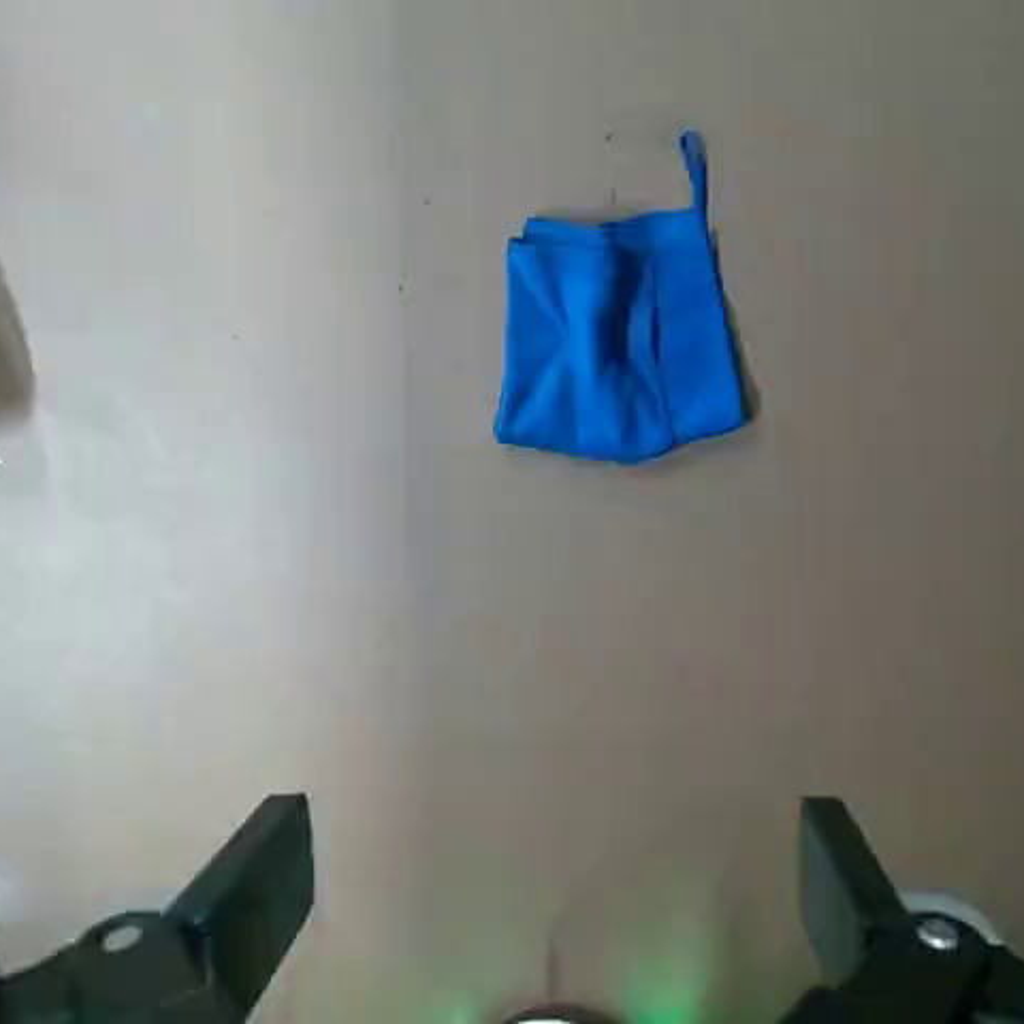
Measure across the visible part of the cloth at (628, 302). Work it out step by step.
Actual span ≈ 13.6 cm
Opposite edges: (508, 321), (719, 288)
Span in pixels = √((719 - 508)² + (321 - 288)²) = 214 px
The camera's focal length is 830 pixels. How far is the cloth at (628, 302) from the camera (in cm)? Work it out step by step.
Distance from the camera = focal length × actual span / span in pixels = 830 × 13.6 / 214 = 52.7 cm
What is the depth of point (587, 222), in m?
0.523
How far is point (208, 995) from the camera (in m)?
0.080
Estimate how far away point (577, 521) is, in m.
0.573
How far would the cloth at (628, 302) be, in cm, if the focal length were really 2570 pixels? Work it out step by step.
Distance from the camera = focal length × actual span / span in pixels = 2570 × 13.6 / 214 = 163.3 cm
